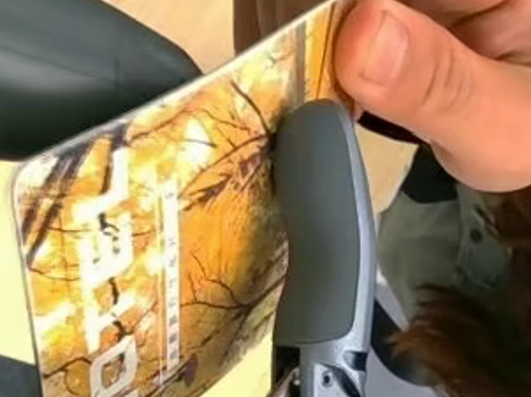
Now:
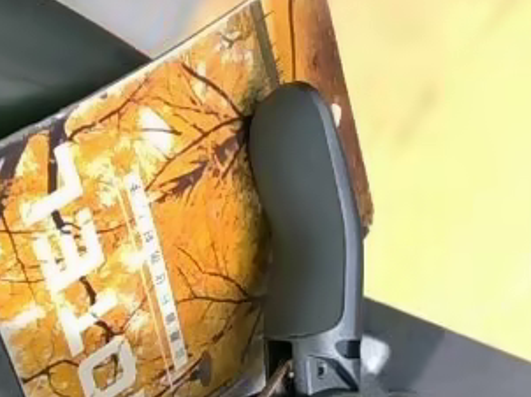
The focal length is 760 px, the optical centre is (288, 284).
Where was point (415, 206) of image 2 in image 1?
out of view
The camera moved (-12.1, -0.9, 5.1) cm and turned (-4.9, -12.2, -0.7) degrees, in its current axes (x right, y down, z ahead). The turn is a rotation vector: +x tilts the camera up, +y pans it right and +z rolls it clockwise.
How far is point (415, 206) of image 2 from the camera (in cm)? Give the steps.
Match in image 1: out of view, so can't triangulate
Depth by eye ≈ 35.1 cm
